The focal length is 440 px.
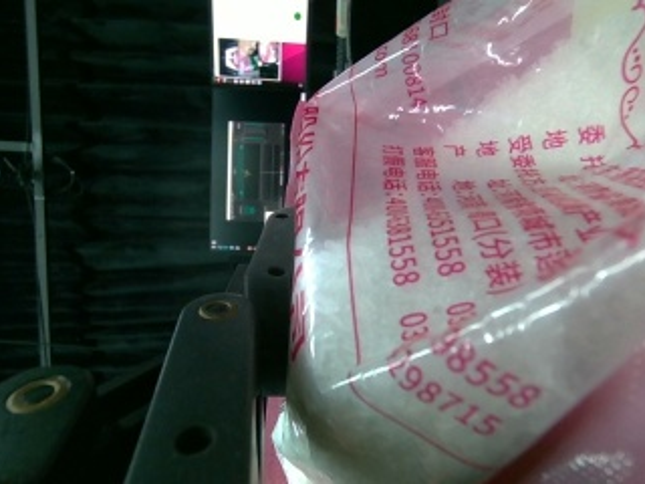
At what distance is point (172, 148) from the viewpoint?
233.5cm

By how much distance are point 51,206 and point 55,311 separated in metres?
0.57

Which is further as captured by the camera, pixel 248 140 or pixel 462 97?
pixel 248 140

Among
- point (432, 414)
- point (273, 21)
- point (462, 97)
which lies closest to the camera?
point (432, 414)

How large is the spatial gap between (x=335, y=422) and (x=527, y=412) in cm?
3.0

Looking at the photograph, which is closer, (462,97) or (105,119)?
(462,97)

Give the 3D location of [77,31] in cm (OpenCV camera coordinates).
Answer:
(-123.5, -106.5, 225.4)

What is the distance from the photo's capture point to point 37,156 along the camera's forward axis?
7.612 feet

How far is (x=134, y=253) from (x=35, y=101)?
2.961 ft

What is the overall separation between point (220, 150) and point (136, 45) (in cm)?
79.3

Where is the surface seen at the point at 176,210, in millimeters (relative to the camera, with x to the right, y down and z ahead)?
(-777, -166, 2371)

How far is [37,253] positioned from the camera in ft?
7.83

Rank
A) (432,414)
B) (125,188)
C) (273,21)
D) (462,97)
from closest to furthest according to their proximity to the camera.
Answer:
(432,414), (462,97), (273,21), (125,188)

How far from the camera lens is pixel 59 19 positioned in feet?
7.37

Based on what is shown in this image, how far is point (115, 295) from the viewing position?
2.42 metres

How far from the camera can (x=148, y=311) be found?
7.977 feet

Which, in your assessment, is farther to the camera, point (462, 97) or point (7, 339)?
point (7, 339)

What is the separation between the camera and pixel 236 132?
6.641 ft

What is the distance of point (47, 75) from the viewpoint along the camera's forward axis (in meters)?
2.28

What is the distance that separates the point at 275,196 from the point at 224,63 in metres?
0.64

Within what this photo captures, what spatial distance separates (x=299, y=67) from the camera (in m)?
1.98

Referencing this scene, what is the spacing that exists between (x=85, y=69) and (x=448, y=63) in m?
2.59

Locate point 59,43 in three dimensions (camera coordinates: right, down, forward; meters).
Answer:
(-1.329, -1.006, 2.262)
